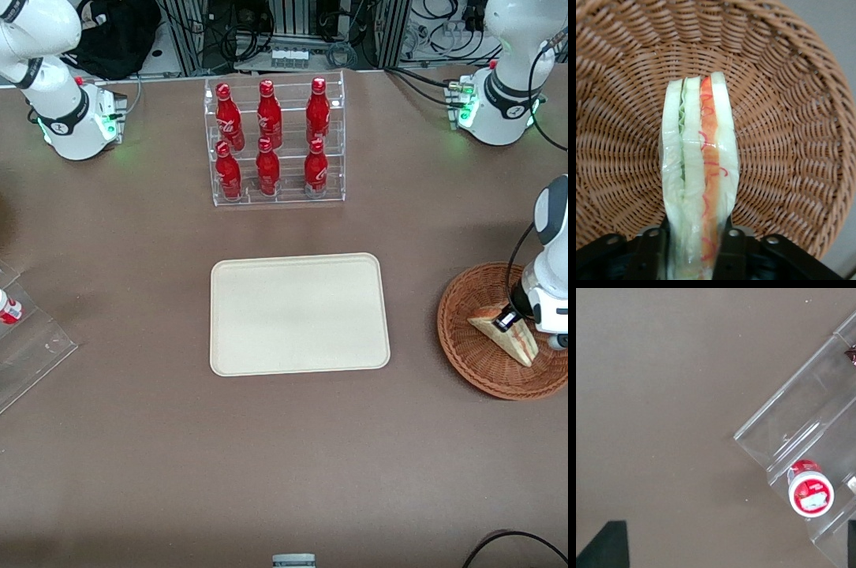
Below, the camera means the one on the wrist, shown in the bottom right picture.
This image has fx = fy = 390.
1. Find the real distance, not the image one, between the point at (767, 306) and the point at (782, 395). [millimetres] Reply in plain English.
The direct distance between the point at (767, 306) and the point at (782, 395) works out to 143 millimetres.
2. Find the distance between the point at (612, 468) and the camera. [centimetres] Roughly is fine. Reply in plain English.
The range from the camera to the point at (612, 468) is 66 centimetres.
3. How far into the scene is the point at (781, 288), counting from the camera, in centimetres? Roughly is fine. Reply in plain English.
In this image, the depth of the point at (781, 288) is roughly 58 centimetres.
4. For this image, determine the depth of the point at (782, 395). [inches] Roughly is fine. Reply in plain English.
Looking through the camera, the point at (782, 395) is about 24 inches away.
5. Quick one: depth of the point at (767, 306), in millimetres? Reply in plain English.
The distance between the lens and the point at (767, 306) is 592 millimetres.
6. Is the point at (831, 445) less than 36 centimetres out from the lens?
no
